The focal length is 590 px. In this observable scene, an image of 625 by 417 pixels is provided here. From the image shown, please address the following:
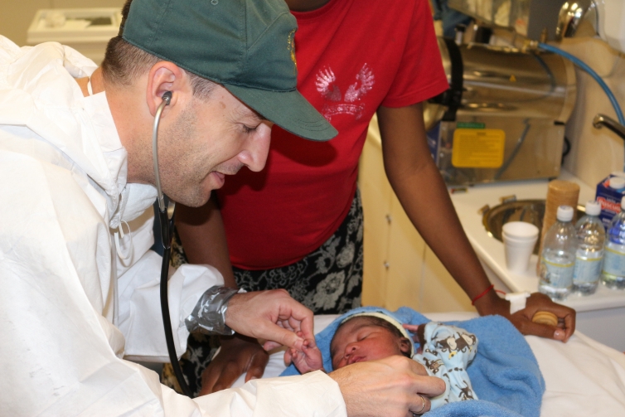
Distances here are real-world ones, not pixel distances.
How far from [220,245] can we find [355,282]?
0.52 metres

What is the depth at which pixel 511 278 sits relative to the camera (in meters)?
1.67

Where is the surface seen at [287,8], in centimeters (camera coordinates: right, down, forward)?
(-4, -34, 101)

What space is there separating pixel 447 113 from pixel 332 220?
29.0 inches

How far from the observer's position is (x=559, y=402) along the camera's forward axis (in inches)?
50.5

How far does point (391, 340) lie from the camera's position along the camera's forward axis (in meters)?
1.43

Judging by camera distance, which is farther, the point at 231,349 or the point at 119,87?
the point at 231,349

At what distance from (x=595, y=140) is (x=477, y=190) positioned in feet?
1.44

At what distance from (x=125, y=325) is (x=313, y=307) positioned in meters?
0.58

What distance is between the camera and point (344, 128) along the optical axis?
145cm

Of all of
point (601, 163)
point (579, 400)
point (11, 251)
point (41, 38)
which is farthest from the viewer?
point (41, 38)

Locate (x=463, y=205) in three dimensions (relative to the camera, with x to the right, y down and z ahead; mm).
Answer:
(525, -12, 2064)

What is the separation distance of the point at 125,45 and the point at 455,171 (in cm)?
148

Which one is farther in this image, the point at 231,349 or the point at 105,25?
the point at 105,25

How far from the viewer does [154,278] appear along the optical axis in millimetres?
1367

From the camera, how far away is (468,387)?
4.33 feet

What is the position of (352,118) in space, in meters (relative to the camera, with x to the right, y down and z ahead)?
(0.10, -0.22, 1.44)

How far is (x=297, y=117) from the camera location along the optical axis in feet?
3.32

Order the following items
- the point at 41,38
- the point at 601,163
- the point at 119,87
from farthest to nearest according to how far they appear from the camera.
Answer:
the point at 41,38 > the point at 601,163 > the point at 119,87

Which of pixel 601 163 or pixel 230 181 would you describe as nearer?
pixel 230 181

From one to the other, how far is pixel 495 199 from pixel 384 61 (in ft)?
2.96

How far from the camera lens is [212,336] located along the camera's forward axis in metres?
1.60

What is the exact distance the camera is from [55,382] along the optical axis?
0.82 m
